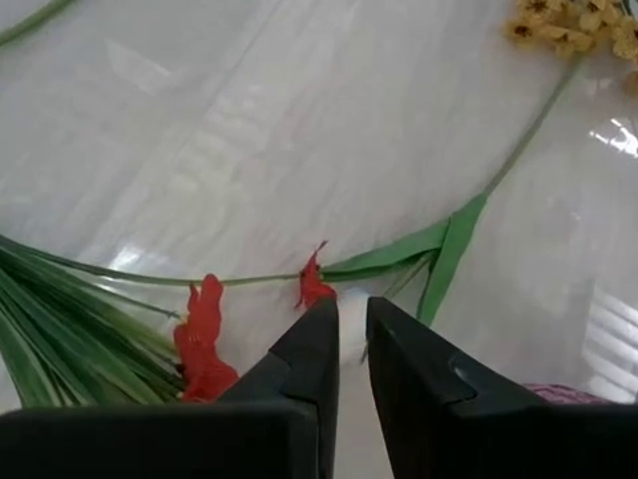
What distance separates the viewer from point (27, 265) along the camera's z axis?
19.0 cm

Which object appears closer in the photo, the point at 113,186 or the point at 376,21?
the point at 113,186

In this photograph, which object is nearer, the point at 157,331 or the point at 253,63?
the point at 157,331

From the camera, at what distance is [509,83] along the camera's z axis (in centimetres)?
32.5

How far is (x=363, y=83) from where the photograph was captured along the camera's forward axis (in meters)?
0.281

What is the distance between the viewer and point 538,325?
0.280m

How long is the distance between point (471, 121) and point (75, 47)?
249mm

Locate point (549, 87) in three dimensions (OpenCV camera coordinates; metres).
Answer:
(0.180, -0.119, 0.338)

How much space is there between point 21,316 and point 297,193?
0.474ft

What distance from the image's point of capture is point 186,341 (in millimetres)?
203

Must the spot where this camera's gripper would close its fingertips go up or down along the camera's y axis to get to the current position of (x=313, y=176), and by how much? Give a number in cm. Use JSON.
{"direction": "up", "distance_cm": 5.7}

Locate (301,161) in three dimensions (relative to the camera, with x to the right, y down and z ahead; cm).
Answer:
(-1.1, -4.5, 25.3)

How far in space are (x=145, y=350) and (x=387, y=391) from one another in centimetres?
14.6

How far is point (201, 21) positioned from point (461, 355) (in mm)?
252

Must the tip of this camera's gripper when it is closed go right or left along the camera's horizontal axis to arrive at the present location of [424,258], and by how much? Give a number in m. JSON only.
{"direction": "right", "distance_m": 0.053}

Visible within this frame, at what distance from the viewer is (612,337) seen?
298 mm

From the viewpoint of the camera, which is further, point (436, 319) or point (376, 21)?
point (376, 21)

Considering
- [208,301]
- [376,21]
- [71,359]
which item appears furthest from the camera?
[376,21]

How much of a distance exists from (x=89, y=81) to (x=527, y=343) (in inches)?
11.71

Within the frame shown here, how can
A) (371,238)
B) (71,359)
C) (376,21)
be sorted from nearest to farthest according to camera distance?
(71,359)
(371,238)
(376,21)

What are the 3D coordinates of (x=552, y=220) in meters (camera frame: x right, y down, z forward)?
(0.165, -0.014, 0.305)

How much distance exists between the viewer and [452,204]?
0.280 m

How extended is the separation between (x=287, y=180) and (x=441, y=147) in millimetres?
112

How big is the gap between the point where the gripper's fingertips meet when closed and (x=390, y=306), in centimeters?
1.4

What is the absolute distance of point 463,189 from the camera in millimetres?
286

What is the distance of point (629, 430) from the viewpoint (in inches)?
1.40

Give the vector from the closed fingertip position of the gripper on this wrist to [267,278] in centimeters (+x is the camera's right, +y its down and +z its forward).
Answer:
(-3.6, 0.1, 11.9)
